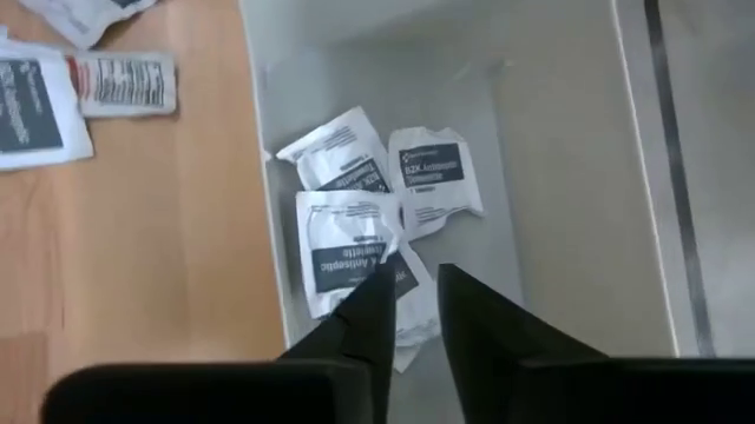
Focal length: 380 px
For the fingers to point straight at the white sachet @ 433,180, how much horizontal and vertical travel is needed?
=> 1.5 centimetres right, then 0.0 centimetres up
In the direction the gripper is pointing, how far off is the white sachet @ 433,180?
A: 9.9 centimetres
B: 16.4 centimetres
=> A
